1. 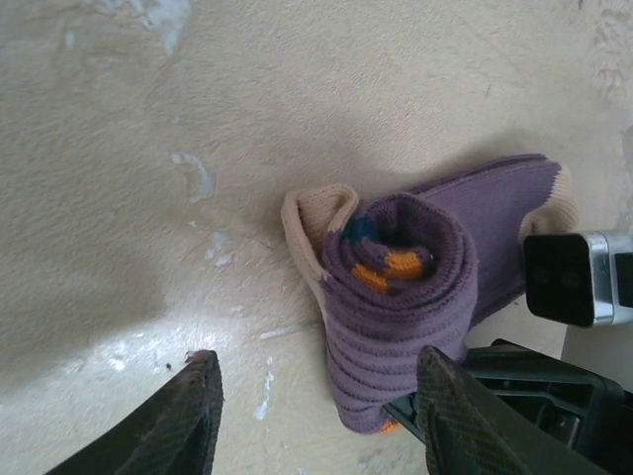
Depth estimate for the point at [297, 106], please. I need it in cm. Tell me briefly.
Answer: Its depth is about 11.9 cm.
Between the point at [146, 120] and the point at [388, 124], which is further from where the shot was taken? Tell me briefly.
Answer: The point at [388, 124], by depth.
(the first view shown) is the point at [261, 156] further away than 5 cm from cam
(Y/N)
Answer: Y
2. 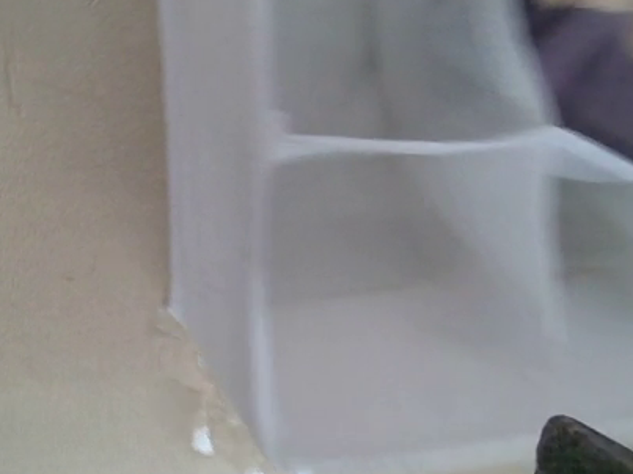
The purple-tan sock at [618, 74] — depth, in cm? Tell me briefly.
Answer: Maybe 18.7 cm.
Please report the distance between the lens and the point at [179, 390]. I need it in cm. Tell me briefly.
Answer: The point at [179, 390] sits about 21.9 cm away.
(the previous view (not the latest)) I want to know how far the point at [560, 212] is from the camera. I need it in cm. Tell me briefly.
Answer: Depth: 19.8 cm.
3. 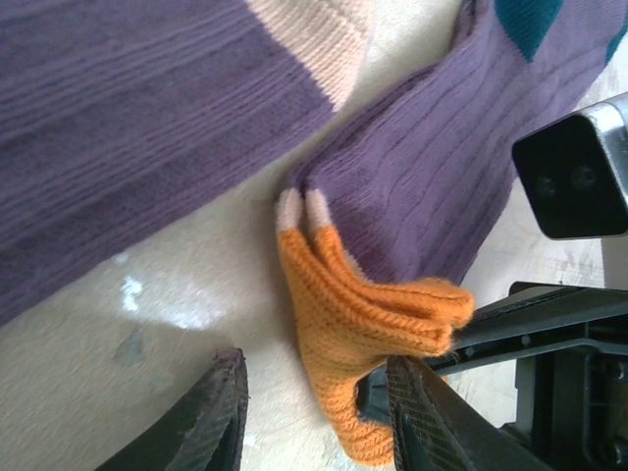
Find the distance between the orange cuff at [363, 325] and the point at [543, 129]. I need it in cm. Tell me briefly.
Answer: Around 10.2 cm, point to point.
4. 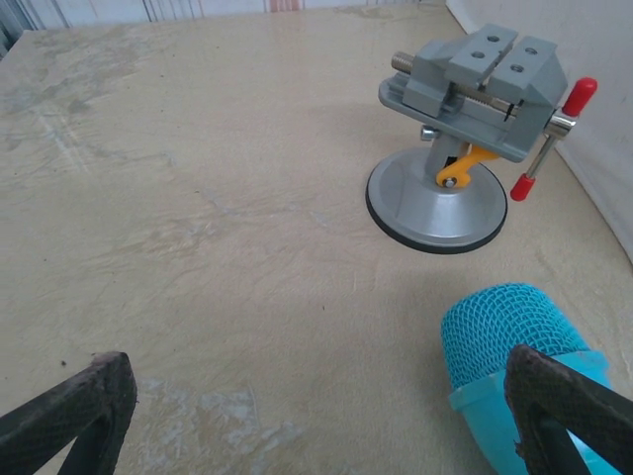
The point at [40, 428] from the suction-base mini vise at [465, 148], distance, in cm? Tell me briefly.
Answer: Around 17.6 cm, point to point.
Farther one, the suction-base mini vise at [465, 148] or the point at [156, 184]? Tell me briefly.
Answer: It's the point at [156, 184].
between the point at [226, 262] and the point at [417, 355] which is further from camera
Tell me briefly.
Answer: The point at [226, 262] is further away.
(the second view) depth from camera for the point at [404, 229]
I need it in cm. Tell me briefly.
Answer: Estimated at 24.0 cm.
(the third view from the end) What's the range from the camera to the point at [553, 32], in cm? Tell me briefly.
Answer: Approximately 16.7 cm.
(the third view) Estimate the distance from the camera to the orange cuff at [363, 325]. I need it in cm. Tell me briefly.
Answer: I'd say 8.3 cm.
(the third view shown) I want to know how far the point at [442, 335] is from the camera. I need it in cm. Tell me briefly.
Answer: About 8.1 cm.
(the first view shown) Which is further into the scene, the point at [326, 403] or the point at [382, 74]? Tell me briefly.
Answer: The point at [326, 403] lies farther out.
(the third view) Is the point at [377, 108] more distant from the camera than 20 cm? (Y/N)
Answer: N
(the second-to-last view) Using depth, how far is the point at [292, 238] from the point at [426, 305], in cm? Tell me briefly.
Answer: 3.3 cm
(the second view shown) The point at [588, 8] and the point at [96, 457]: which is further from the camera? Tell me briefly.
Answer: The point at [96, 457] lies farther out.
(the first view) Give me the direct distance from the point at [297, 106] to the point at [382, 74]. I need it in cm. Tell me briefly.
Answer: They're about 3.7 cm apart.
